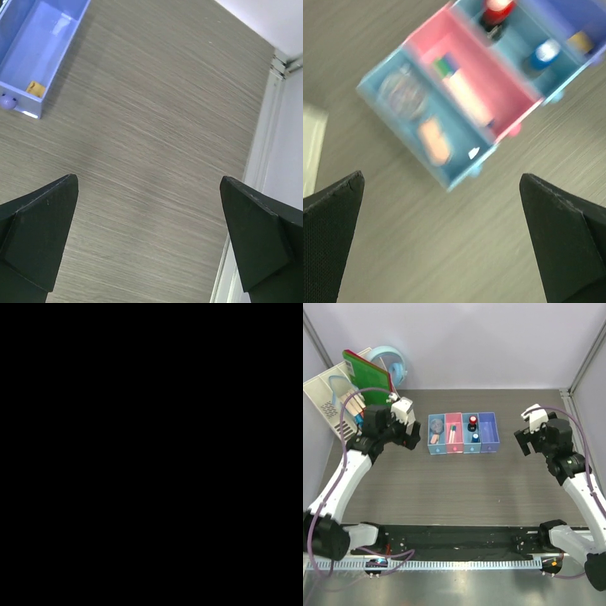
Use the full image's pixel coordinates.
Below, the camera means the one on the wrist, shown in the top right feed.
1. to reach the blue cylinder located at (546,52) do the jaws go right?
Yes.
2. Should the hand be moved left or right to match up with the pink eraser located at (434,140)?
Left.
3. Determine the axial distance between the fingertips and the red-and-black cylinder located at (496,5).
247 mm.
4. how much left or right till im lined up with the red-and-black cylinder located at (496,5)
Right by 61 mm.
